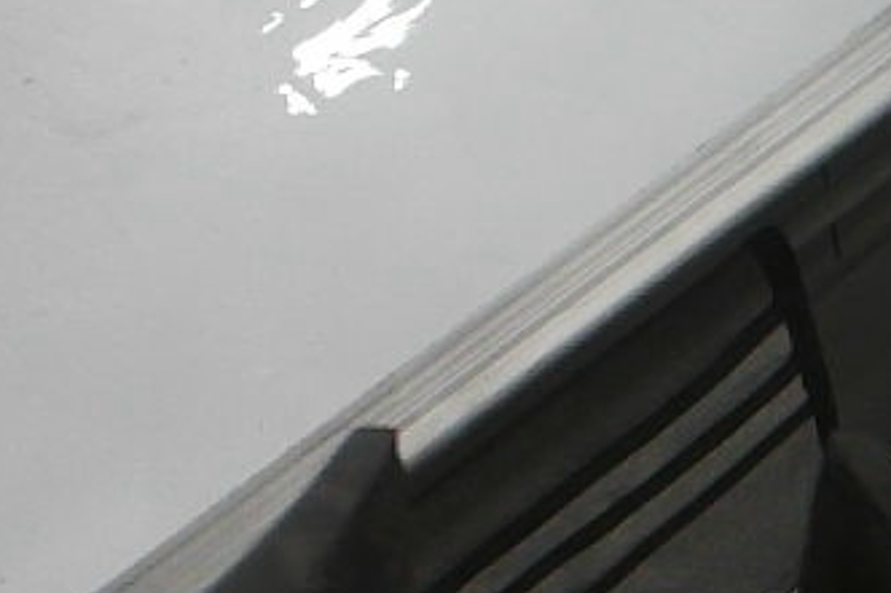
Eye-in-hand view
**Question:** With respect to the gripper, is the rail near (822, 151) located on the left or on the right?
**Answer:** Right.

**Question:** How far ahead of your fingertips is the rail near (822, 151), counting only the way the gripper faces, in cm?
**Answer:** Approximately 18.9 cm.

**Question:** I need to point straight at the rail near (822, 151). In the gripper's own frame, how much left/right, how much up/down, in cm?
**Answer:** Right by 5.3 cm and down by 3.7 cm.

